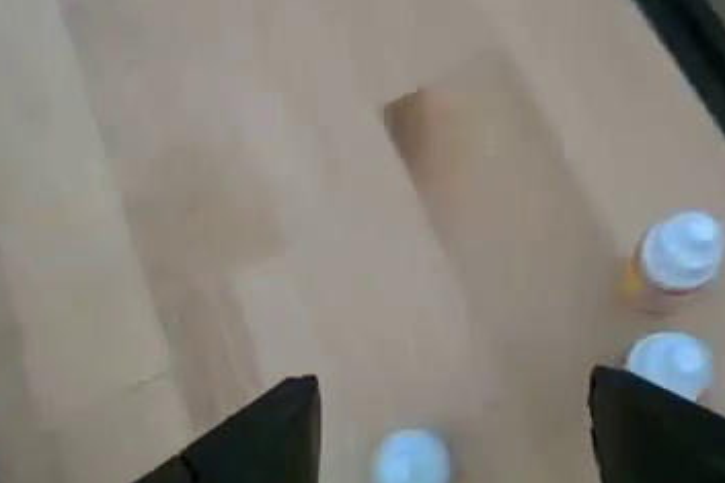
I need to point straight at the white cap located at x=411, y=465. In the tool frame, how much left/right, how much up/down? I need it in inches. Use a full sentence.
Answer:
To line the gripper up with the white cap located at x=411, y=465 in its own frame, it should move 0.2 in to the left and 1.4 in down.
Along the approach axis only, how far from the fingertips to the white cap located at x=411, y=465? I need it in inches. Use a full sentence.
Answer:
Measured along the approach axis, the fingertips are short of the white cap located at x=411, y=465 by 1.1 in.
